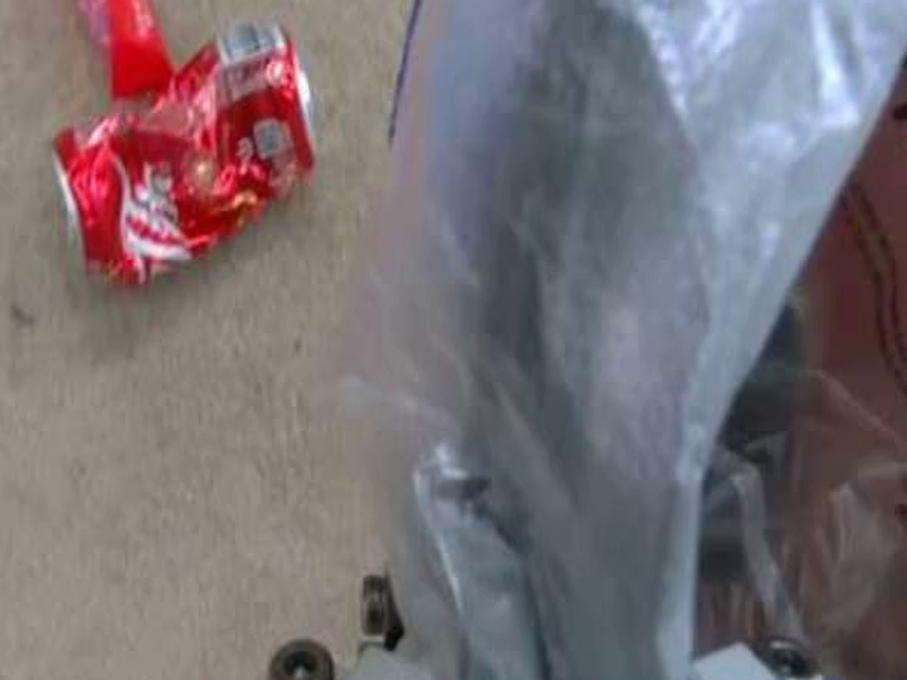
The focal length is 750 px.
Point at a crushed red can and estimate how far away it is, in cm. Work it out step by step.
Position in the image: (161, 181)
Endpoints: (72, 229), (307, 87)
Size in the image = sqrt((307 - 72)**2 + (229 - 87)**2) = 275 px
Actual size ~ 12.8 cm
Distance = focal length * actual size / size in the image = 750 * 12.8 / 275 = 34.9 cm
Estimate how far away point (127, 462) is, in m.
0.384
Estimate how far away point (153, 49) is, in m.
0.388
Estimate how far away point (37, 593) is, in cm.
36.7
